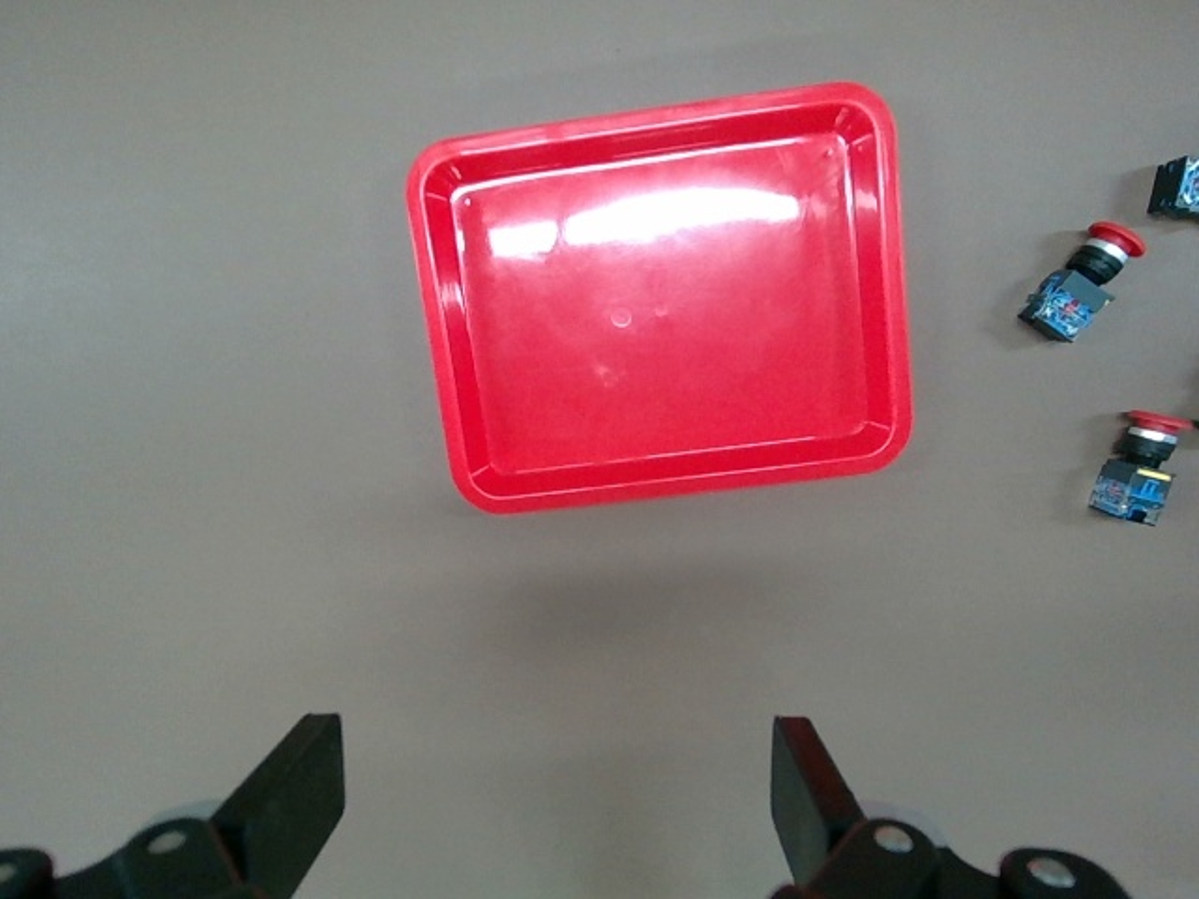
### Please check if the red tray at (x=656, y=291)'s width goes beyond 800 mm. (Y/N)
N

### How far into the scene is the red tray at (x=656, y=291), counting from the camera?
About 524 mm from the camera.

